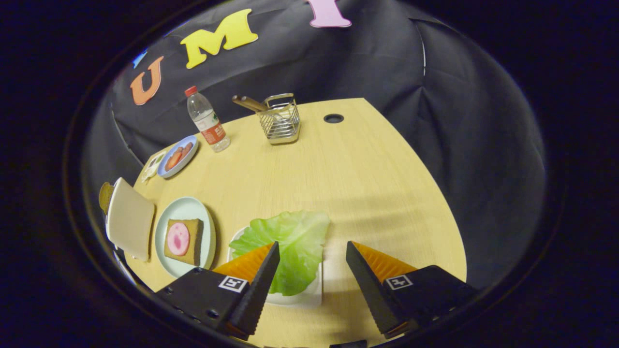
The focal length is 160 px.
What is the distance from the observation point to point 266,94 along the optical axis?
558 mm

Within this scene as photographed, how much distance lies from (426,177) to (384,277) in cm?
24.8

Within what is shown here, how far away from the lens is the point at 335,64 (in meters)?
0.475

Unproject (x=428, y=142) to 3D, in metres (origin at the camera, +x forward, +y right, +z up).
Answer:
(0.581, 0.552, 0.189)

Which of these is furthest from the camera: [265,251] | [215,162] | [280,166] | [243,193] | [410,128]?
[410,128]

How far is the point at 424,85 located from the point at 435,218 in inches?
27.49

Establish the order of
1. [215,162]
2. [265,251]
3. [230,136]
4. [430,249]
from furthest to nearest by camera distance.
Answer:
[230,136] → [215,162] → [430,249] → [265,251]

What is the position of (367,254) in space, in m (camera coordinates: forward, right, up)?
(0.108, 0.044, -0.074)

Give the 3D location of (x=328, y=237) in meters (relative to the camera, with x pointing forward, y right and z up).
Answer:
(0.199, 0.019, -0.095)

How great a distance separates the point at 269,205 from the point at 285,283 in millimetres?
147

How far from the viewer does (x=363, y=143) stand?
0.319m

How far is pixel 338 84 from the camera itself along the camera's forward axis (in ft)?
1.832

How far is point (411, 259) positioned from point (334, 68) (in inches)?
29.04

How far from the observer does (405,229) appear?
0.186m

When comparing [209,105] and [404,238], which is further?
[209,105]

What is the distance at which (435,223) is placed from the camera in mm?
179

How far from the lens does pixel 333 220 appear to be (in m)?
0.217

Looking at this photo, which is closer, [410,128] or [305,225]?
[305,225]

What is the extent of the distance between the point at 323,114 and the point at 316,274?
0.443 meters

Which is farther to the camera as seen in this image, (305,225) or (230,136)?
(230,136)

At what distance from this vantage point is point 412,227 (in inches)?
7.32

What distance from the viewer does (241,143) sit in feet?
1.287

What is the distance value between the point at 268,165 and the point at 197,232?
0.213 metres
